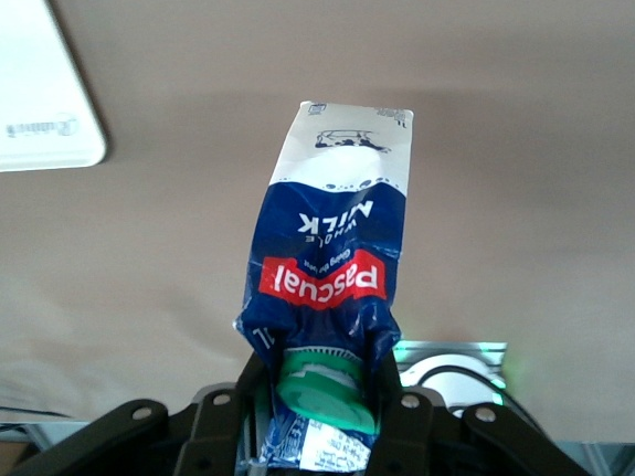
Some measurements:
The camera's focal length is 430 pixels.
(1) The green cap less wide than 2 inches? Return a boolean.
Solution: true
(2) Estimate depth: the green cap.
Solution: 5.1 inches
